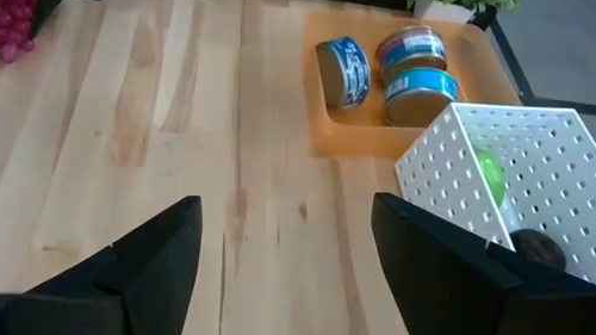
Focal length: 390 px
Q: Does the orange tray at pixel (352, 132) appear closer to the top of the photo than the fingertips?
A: yes
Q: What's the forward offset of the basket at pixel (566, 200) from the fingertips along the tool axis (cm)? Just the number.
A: 24.9
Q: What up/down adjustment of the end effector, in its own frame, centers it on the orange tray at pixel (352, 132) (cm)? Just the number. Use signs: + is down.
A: 7.3
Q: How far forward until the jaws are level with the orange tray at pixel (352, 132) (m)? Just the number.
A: 0.296
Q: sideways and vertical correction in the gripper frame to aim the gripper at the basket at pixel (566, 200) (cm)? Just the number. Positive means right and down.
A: 29.9, 12.9
